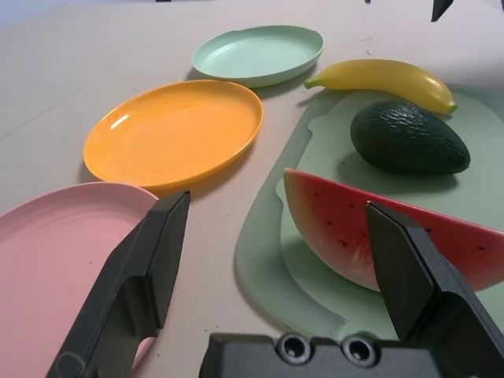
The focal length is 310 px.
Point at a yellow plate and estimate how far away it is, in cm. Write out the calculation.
Pixel: (172, 135)
Edges: (86, 165), (261, 106)
Size in the image = √((261 − 86)² + (165 − 106)²) = 185 px
Actual size ≈ 19.3 cm
Distance = focal length × actual size / size in the image = 310 × 19.3 / 185 = 32.3 cm
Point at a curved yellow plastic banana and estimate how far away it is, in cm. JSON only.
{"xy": [402, 79], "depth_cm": 33.2}
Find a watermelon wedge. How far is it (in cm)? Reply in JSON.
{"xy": [326, 208], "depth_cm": 17.4}
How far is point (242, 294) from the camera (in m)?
0.204
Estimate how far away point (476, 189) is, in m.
0.242
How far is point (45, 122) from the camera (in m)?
0.428
